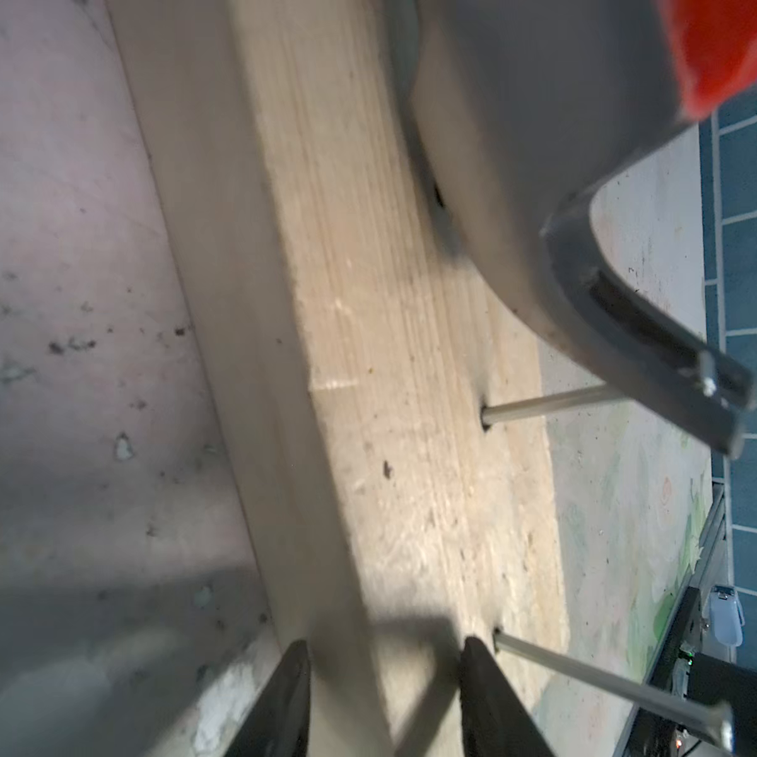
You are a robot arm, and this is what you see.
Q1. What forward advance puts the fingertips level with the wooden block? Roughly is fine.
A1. 1 cm

